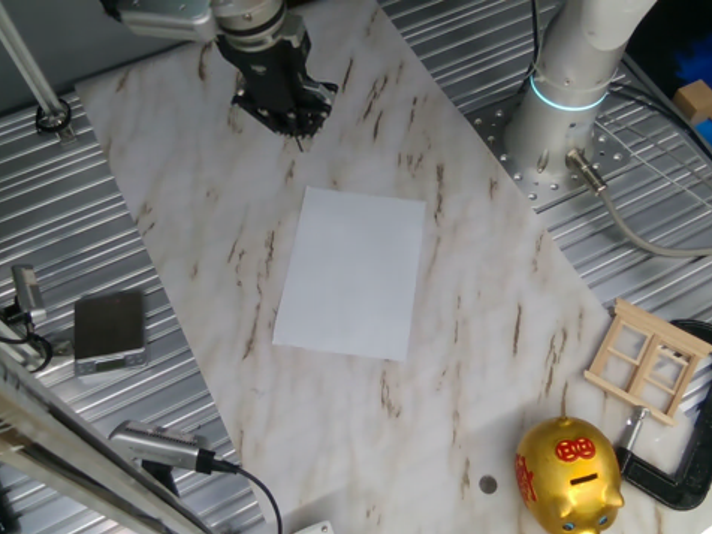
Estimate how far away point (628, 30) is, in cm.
95.2
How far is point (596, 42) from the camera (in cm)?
95.3
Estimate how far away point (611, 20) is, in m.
0.911
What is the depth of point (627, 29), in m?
0.945
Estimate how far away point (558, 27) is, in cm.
98.2
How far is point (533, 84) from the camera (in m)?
1.096
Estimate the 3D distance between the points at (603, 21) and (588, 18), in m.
0.020
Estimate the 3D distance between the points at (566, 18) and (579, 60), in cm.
6.4
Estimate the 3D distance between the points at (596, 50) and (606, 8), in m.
0.085
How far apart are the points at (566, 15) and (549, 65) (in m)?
0.087
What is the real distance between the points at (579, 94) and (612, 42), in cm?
10.4
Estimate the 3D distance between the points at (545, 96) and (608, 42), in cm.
14.4
